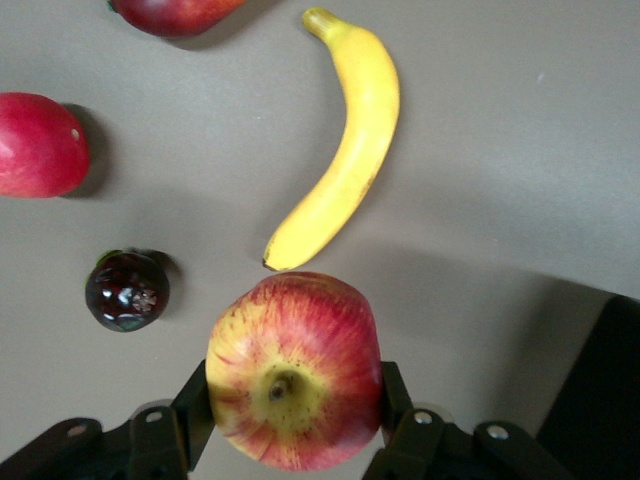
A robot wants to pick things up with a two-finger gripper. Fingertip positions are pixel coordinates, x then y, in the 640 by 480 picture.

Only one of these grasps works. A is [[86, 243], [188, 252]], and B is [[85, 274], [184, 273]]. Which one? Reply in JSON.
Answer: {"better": "B", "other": "slips"}

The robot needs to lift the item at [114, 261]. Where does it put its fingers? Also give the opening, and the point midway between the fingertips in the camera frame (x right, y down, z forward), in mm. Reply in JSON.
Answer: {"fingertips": [[100, 239], [167, 326]], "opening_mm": 87, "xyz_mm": [-153, 32, 312]}

